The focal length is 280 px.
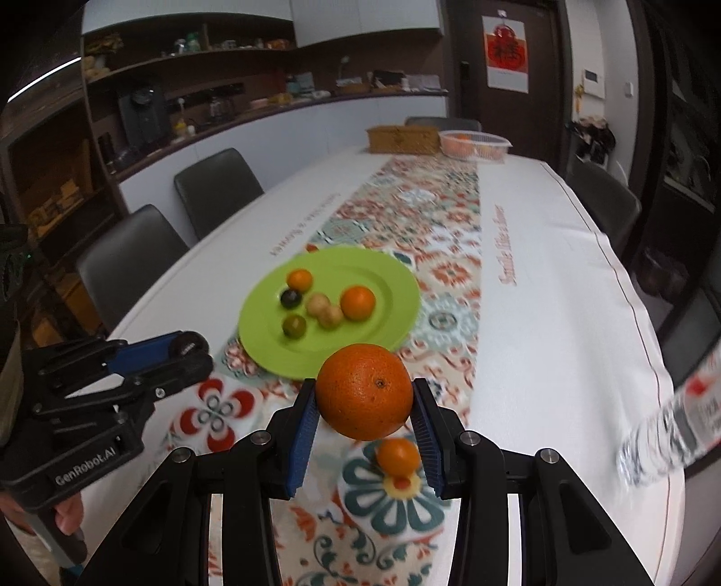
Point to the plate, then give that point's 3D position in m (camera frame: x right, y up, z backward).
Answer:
(397, 279), at (0.040, 0.039, -0.340)

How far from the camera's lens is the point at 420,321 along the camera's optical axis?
30.9cm

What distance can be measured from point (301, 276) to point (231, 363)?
0.451ft

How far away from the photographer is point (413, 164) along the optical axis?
77.0 centimetres

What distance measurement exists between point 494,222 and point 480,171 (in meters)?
0.351

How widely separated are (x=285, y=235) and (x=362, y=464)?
16.82 inches

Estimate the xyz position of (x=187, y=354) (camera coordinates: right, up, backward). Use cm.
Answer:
(-9.8, -2.5, -13.0)

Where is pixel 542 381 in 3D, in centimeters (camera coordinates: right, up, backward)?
(17.9, -7.1, -23.3)

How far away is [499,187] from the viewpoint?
595mm

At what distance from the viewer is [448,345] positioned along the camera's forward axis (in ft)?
0.922

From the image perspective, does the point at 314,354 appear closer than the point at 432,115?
Yes

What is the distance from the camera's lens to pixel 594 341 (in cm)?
25.2

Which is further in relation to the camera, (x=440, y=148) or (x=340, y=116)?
(x=340, y=116)

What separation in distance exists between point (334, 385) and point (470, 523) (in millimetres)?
69

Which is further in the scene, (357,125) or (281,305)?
(357,125)

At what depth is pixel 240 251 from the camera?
0.485 m

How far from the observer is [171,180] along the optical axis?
80.6 cm

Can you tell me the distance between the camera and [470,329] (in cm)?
29.2
